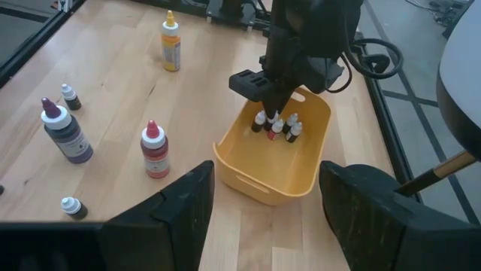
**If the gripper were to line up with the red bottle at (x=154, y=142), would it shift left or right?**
Confirmed: left.

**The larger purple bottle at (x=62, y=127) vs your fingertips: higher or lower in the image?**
The larger purple bottle at (x=62, y=127) is higher in the image.

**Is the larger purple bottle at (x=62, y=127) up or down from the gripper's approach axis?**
You'd move down.

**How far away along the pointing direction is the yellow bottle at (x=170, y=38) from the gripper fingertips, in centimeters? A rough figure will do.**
The yellow bottle at (x=170, y=38): 38 centimeters.

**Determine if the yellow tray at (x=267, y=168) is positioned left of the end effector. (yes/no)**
no

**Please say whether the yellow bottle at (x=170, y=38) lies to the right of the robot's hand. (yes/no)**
no

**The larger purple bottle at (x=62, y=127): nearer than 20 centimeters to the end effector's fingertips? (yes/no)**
no

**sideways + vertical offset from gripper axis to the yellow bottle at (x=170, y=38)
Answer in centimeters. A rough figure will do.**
The gripper should go 14 centimeters left and 6 centimeters up.

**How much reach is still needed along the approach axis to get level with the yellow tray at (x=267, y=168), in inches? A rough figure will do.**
Still 11 inches.

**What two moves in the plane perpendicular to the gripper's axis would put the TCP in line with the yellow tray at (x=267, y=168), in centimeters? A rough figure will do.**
Aligning the claw with the yellow tray at (x=267, y=168) in the end effector's frame takes 4 centimeters right and 14 centimeters down.

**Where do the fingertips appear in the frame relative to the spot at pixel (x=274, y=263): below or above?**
The fingertips appear above the spot at pixel (x=274, y=263) in the frame.

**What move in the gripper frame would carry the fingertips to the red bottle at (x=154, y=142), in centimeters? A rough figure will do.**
Using the gripper's own axes, the move from the fingertips to the red bottle at (x=154, y=142) is 11 centimeters left, 6 centimeters down and 18 centimeters forward.

